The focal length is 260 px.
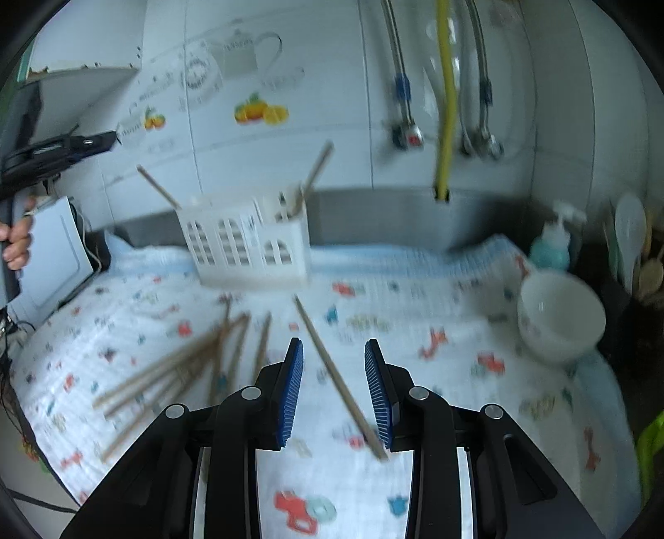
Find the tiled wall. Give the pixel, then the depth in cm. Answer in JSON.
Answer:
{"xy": [427, 110], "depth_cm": 33.1}

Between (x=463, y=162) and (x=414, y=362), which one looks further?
(x=463, y=162)

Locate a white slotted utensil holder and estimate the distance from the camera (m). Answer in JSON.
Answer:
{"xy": [249, 245], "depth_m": 0.333}

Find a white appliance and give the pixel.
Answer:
(54, 257)

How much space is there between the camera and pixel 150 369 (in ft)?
0.812

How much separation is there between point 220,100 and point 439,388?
54.2cm

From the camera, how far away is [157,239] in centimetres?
48.8

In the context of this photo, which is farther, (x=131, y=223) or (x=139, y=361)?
(x=131, y=223)

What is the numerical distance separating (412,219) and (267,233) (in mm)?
246

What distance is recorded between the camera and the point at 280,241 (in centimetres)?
33.0

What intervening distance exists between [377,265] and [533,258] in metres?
0.252

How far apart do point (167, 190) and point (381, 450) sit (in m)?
0.586

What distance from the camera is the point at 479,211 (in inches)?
15.36

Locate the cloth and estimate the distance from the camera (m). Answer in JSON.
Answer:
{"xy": [415, 299], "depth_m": 0.332}

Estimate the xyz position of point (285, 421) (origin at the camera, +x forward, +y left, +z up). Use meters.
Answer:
(0.073, 0.015, -0.045)

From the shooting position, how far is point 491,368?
22.1 cm

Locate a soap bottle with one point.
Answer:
(550,245)

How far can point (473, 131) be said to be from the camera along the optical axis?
321mm

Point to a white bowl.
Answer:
[560,319]

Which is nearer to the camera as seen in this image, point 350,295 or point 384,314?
point 384,314

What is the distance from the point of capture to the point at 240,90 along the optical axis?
1.092ft

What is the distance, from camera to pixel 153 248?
478 millimetres

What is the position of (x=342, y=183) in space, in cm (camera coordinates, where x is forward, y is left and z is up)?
(42.3, -2.1, 17.2)
